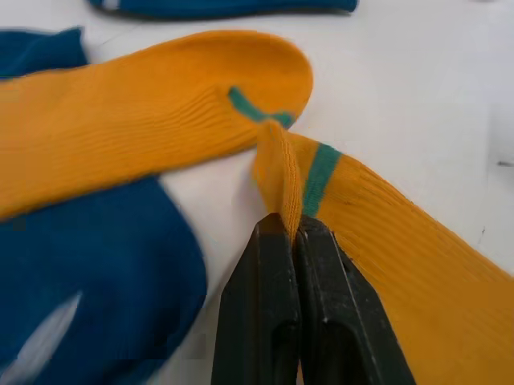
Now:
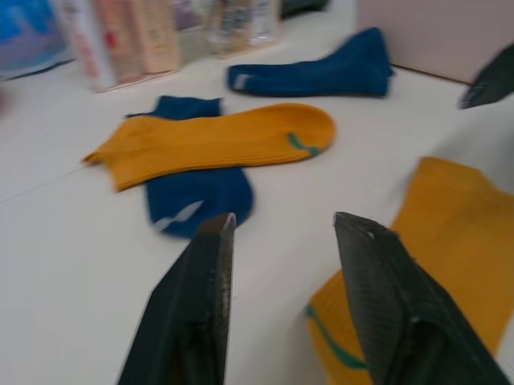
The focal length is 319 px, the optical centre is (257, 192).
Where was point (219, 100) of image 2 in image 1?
[80, 33]
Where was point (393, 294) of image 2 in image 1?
on the gripper
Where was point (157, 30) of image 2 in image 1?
out of view
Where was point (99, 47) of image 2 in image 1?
out of view
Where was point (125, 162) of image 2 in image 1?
out of view
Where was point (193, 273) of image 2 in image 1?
on the gripper
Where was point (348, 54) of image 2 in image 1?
out of view
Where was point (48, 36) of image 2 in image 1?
out of view
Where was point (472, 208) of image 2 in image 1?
out of view
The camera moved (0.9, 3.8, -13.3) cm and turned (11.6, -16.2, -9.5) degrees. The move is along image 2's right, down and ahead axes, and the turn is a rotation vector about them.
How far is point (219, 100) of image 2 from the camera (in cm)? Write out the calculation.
Match in image 1: (80, 33)
Lens distortion: small
Without the rotation = (80, 33) rotated by (-11.6, 16.2, 9.5) degrees = (211, 102)
Disparity in x = 211 - 219 = -8 px, too small to triangulate
Estimated depth ≈ 33.8 cm
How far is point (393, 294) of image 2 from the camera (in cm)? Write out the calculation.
Match in image 1: it moves with the camera, so can't triangulate
Estimated depth ≈ 6.1 cm
